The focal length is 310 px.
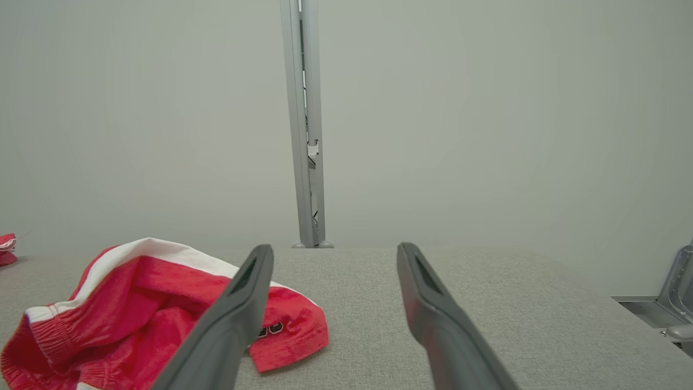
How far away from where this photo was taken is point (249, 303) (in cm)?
7.8

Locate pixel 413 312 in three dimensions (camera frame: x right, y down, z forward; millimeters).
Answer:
(19, 33, 85)

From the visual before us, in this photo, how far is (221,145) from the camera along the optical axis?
0.722 meters

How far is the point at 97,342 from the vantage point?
0.687 feet

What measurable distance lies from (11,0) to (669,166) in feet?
5.056

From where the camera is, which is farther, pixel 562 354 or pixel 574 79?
pixel 574 79

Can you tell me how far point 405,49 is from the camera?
26.90 inches

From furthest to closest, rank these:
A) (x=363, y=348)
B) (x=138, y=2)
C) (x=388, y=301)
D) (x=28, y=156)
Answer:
1. (x=28, y=156)
2. (x=138, y=2)
3. (x=388, y=301)
4. (x=363, y=348)

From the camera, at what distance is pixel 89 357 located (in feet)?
0.703

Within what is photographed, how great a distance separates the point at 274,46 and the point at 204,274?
0.555m

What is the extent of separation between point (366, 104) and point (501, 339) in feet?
1.824

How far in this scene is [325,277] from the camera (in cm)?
39.8

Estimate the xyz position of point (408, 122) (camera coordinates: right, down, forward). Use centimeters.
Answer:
(14.1, -16.5, 72.3)

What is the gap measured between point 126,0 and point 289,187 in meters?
0.514

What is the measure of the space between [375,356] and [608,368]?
20.8 cm

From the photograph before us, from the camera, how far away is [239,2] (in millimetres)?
648

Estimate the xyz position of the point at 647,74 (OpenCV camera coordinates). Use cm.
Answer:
(65.3, -26.2, 68.8)

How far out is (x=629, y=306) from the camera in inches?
33.92

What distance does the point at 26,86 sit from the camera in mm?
668

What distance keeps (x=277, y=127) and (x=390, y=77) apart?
0.904 ft

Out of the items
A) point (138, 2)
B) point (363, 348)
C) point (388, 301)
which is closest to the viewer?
point (363, 348)

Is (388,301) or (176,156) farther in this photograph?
(176,156)

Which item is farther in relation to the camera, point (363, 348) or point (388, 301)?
point (388, 301)
